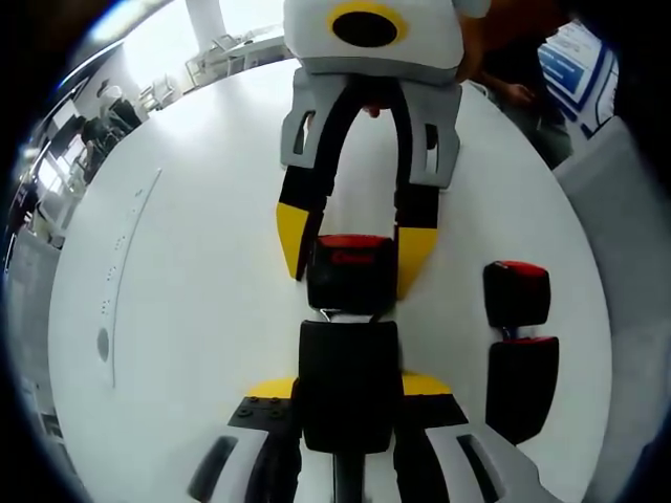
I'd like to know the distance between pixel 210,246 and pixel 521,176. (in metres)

0.328 metres or so.

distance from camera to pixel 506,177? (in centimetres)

Close to 17.9 centimetres.

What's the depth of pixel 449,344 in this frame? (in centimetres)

Close to 12.5 centimetres.

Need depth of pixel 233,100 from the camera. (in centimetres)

Pixel 233,100 sits about 27.5 centimetres away.

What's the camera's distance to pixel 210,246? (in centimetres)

Approximately 15.7 centimetres.

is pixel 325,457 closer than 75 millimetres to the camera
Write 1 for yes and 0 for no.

0

